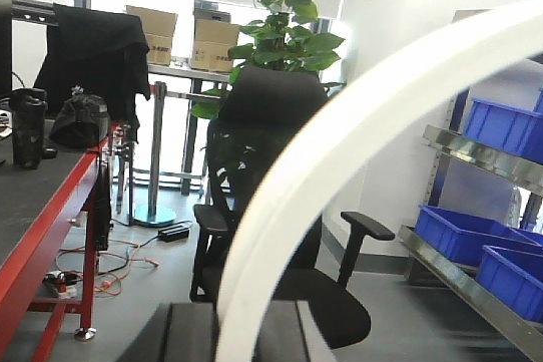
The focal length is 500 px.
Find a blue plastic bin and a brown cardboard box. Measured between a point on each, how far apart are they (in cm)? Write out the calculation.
Blue plastic bin: at (521, 278), depth ~ 186.7 cm
Brown cardboard box: at (216, 37), depth ~ 296.3 cm
Offset across the image ~ 169.3 cm
Depth offset = 296.3 - 186.7 = 109.6 cm
Distance = sqrt(offset across the image**2 + depth offset**2) = sqrt(169.3**2 + 109.6**2) = 201.7 cm
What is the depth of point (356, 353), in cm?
210.1
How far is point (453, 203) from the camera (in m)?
2.676
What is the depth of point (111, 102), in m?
2.081
